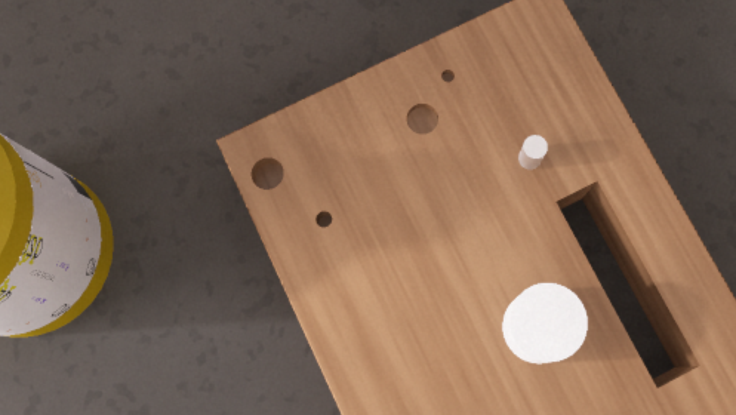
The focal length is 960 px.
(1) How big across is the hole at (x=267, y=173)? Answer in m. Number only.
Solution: 0.012
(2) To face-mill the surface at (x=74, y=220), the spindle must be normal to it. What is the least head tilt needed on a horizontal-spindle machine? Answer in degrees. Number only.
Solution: 0
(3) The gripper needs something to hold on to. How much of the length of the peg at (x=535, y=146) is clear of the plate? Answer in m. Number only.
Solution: 0.017
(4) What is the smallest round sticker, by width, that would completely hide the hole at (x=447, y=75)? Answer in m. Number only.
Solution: 0.005
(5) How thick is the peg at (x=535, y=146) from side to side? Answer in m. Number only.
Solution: 0.008
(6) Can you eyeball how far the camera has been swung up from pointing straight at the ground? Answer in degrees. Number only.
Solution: 11
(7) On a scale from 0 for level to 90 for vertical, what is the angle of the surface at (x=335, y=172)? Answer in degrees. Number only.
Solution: 0
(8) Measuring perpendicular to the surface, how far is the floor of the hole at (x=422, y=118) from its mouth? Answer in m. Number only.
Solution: 0.005
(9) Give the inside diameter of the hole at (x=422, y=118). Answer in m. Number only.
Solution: 0.012
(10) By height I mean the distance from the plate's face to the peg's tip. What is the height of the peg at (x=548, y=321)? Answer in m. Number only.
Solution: 0.027
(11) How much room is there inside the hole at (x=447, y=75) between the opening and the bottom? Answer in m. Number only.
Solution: 0.004
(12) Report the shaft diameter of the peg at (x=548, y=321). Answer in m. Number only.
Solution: 0.024
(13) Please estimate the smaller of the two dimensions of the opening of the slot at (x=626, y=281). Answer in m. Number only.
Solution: 0.017
